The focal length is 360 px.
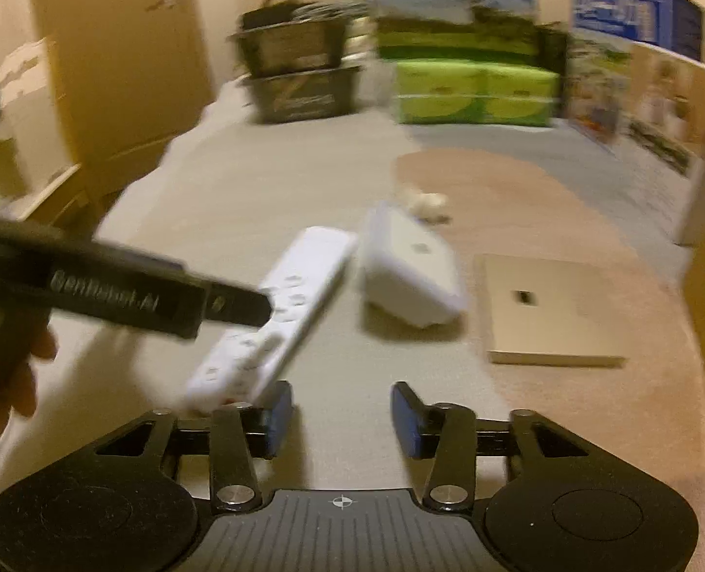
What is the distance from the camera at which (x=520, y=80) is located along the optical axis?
441 millimetres

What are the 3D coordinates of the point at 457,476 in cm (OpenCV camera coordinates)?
(2.1, 3.7, 6.1)

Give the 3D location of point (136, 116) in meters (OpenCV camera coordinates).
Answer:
(-1.077, -0.871, 1.456)

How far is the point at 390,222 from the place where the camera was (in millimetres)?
191

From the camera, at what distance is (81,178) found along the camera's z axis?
0.98 m

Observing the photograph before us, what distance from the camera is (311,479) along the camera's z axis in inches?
5.49

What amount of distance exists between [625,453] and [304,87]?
1.918ft

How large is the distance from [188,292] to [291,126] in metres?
0.48

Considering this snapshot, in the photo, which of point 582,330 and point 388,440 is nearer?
point 388,440

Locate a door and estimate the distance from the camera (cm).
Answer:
(119, 64), 125.3 cm

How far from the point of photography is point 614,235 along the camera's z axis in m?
0.26

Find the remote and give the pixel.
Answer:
(279, 313)

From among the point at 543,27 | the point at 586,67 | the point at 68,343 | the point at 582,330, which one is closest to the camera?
the point at 582,330

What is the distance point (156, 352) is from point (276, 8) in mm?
1527

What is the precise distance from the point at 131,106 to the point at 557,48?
1806 millimetres

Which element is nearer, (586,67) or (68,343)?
(68,343)

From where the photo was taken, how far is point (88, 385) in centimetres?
18.0

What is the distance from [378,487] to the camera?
13.5 centimetres

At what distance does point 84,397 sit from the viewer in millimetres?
174
